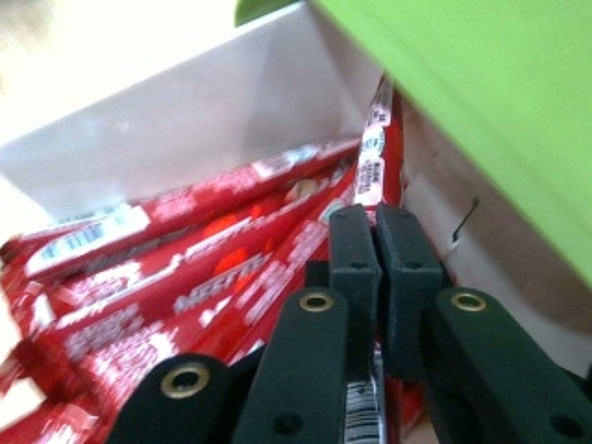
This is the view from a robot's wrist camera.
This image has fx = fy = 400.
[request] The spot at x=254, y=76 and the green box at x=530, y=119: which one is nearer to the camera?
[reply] green box at x=530, y=119
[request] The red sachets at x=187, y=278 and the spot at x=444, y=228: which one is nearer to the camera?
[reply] red sachets at x=187, y=278
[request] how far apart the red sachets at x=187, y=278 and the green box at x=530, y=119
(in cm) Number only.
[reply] 11.1
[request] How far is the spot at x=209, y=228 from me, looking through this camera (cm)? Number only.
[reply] 14.9
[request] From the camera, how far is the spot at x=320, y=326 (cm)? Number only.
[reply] 6.4
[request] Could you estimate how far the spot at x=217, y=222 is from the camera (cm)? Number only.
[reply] 15.1
